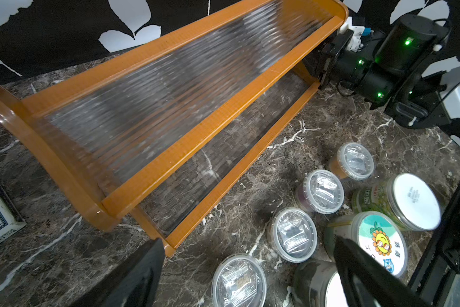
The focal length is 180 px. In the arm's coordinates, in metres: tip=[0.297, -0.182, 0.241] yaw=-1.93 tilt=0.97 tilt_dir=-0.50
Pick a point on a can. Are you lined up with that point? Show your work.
Can: pixel (401, 197)
Going straight down, the gripper lands at: (222, 247)
Gap right in the picture ≈ 0.273 m
Gap up in the picture ≈ 0.064 m
Picture right, in the arm's axes = (cos(yaw), sin(yaw)) = (cos(-1.93), sin(-1.93)) = (-0.352, -0.936)
Picture up, in the arm's axes = (-sin(yaw), cos(yaw)) = (0.936, -0.352)
Move = gap right · picture right + gap up · picture up = 0.273 · (-0.352, -0.936) + 0.064 · (0.936, -0.352) = (-0.036, -0.278) m
Target = tip + move = (0.297, -0.182) + (-0.036, -0.278) = (0.261, -0.460) m
Length of the move = √((-0.036)² + (-0.278)²) = 0.280 m
Lined up (within 0.02 m)? 0.280 ≥ 0.02, so no
